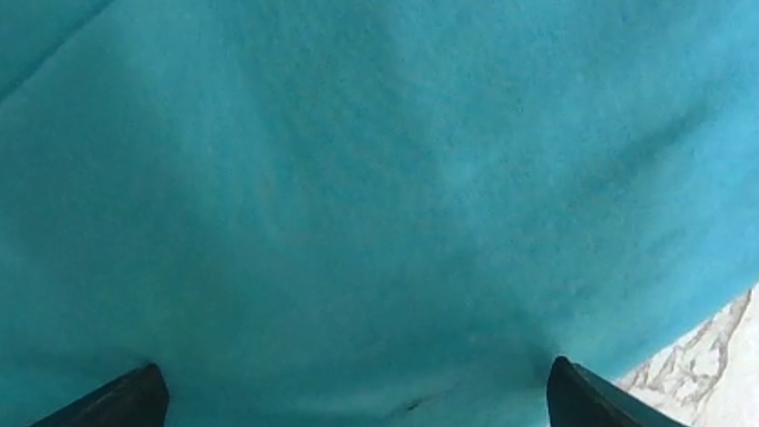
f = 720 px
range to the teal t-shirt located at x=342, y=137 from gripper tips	2.0 inches
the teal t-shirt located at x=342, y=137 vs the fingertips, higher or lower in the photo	higher
